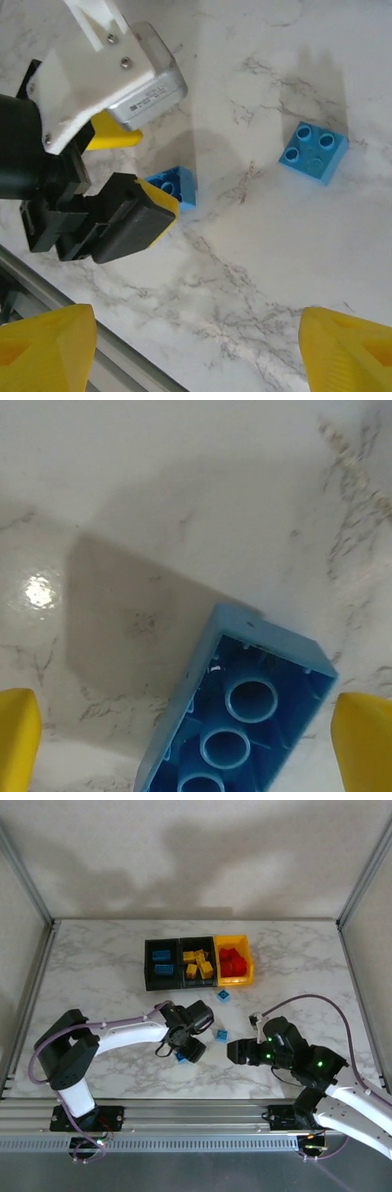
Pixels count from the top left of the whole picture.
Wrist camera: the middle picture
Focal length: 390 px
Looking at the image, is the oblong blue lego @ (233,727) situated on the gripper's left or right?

right

